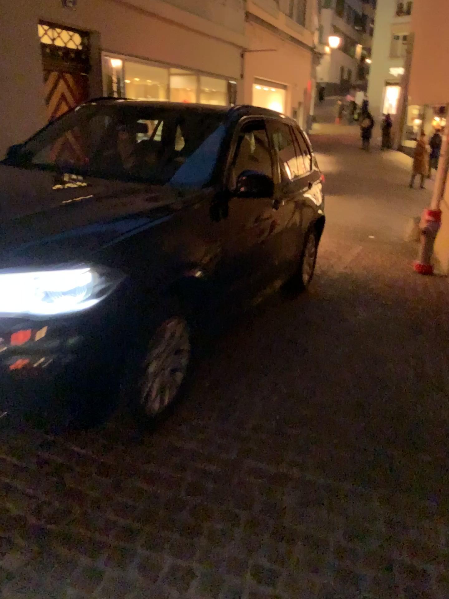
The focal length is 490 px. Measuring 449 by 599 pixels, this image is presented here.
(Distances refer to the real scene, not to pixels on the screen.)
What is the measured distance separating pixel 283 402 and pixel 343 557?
1.14 metres

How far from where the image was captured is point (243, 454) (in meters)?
2.31

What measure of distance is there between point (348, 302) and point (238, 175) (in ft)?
6.67

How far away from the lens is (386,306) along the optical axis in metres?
4.52

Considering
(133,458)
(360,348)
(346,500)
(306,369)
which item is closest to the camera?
(346,500)

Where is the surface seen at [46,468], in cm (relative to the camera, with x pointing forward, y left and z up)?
(217, 78, -77)

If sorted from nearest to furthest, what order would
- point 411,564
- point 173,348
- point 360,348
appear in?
point 411,564
point 173,348
point 360,348

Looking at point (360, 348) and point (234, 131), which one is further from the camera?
point (360, 348)

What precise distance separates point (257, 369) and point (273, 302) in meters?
1.53

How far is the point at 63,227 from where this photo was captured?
2176 millimetres

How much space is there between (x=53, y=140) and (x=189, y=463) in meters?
2.70

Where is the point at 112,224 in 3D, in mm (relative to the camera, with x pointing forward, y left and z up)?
(2229, 503, 309)

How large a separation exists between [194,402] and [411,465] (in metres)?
1.18

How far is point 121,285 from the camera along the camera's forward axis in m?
2.10

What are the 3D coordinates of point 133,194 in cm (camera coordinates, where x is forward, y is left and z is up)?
(262, 48, 53)

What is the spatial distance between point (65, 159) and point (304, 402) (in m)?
2.26

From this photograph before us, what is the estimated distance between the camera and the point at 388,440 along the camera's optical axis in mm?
2385

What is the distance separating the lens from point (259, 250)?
3.49m

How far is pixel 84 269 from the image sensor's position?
81.8 inches

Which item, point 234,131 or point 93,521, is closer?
point 93,521

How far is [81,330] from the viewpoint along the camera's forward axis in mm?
1980

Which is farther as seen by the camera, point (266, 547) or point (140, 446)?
point (140, 446)

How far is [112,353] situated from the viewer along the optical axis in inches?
82.3
